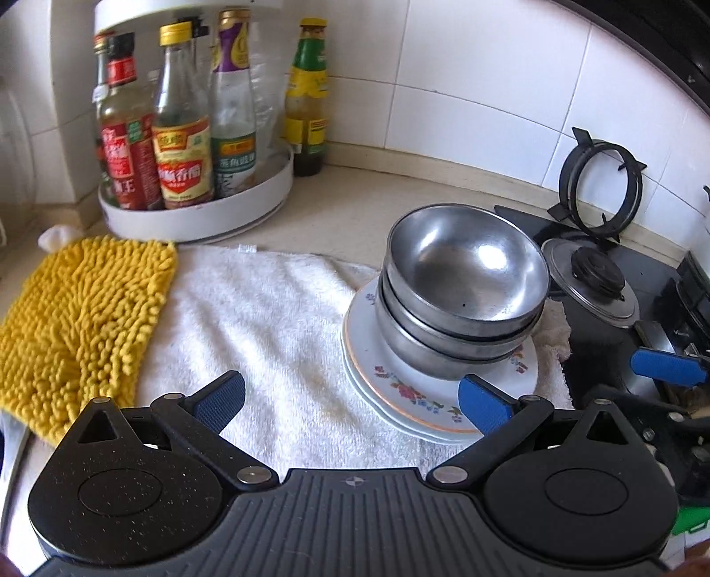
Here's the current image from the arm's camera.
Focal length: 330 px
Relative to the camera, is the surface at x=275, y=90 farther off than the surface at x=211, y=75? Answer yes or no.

yes

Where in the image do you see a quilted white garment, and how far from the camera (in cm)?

This image doesn't seem to have a quilted white garment in it.

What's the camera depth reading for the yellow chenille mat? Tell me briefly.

24.4 cm or so.

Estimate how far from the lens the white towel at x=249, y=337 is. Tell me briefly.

Looks like 27.4 cm.

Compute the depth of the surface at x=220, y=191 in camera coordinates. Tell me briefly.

Around 36.6 cm.

